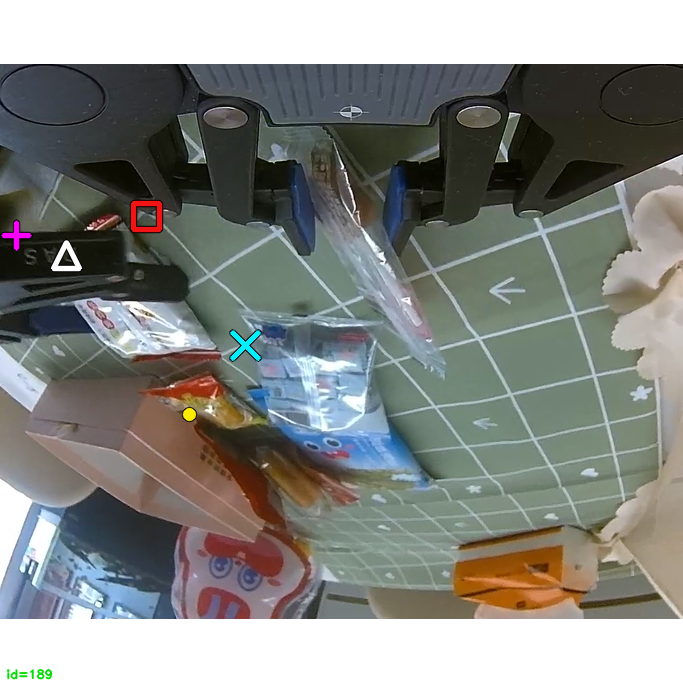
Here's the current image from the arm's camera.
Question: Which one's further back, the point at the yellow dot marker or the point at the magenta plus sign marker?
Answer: The point at the yellow dot marker.

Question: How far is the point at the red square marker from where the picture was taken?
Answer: 190 mm.

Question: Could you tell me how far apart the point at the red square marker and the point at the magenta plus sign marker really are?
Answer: 75 mm.

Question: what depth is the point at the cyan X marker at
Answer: 250 mm.

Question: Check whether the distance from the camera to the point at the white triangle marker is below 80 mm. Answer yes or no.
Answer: No.

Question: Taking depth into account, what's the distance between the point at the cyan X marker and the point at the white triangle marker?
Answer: 129 mm.

